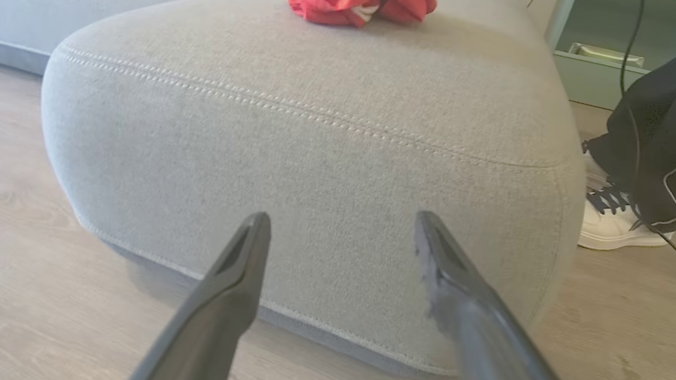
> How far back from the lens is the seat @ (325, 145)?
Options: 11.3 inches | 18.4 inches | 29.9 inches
11.3 inches
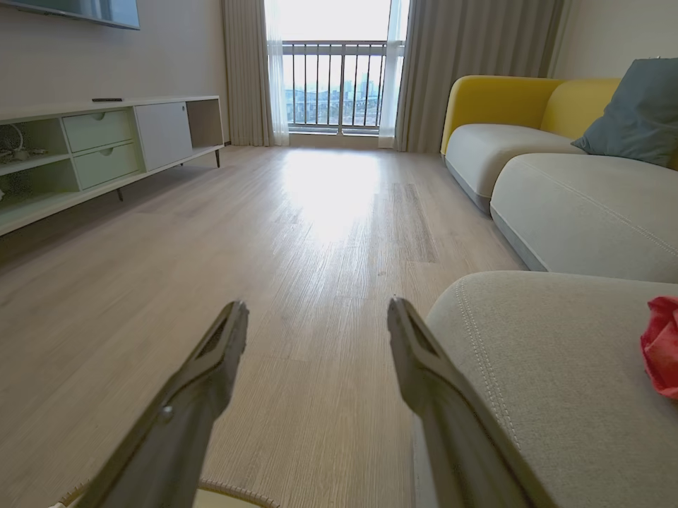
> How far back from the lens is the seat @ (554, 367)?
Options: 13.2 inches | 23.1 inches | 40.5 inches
13.2 inches
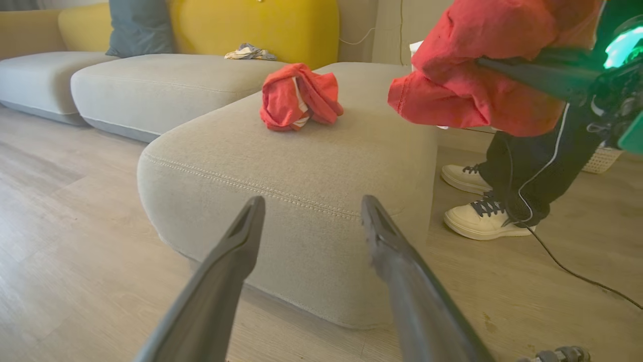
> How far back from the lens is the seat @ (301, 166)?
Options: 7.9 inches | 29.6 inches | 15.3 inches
15.3 inches
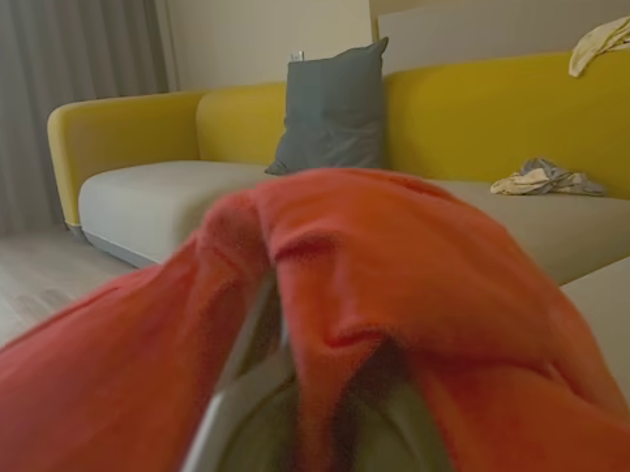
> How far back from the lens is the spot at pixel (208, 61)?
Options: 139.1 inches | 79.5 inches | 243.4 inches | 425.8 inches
139.1 inches
